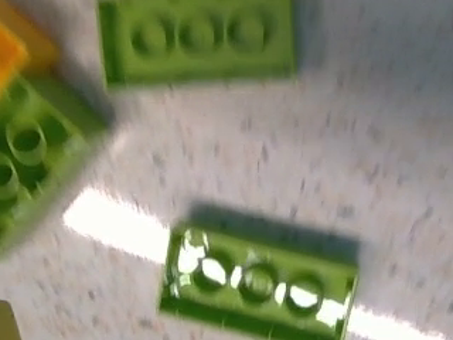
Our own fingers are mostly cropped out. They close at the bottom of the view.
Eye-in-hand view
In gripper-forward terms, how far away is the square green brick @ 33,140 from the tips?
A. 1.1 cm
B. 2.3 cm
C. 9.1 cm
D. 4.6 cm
C
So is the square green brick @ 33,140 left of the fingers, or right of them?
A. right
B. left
B
